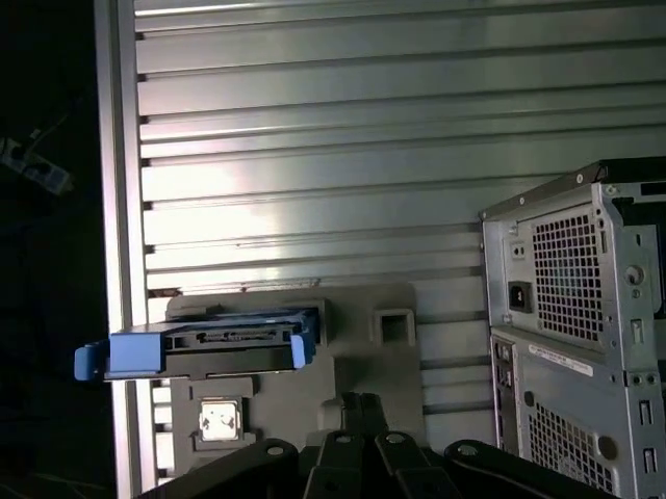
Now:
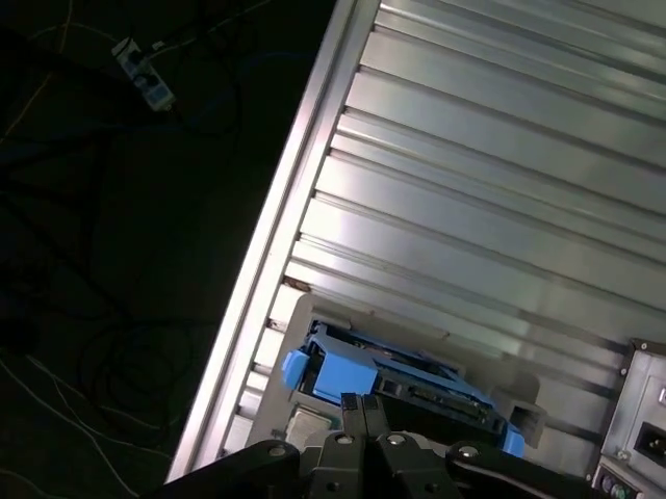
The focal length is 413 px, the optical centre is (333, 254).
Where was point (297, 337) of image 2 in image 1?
hidden
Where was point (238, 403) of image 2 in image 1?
[154, 422]
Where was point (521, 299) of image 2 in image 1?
[371, 221]
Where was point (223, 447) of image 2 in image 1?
[159, 468]
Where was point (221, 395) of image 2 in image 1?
[138, 421]
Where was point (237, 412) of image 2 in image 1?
[158, 430]
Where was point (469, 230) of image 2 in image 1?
[299, 179]
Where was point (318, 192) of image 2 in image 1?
[151, 203]
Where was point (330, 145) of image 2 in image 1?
[141, 156]
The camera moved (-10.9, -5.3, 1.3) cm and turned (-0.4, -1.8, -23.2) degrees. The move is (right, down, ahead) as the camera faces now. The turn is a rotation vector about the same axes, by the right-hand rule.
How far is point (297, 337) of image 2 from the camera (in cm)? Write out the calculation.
Same point in image 1: hidden, so can't triangulate
Estimated depth ~ 34.5 cm
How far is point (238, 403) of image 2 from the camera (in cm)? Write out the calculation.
Same point in image 1: (154, 422)
Lens distortion: small
With the camera's turn undone = (154, 422) rotated by (0.4, 1.8, 23.2) degrees = (119, 336)
Parallax in x = 119 - 238 = -119 px
Pixels from centre = 119 - 333 = -214 px
Depth = (focal length * move right - pixels from centre * move ahead) / parallax = (413 * (-10.9) - (-214) * 1.3) / (-119) = (-4501.7 - (-278.2)) / (-119) = -4223.5 / (-119) = 35.5 cm
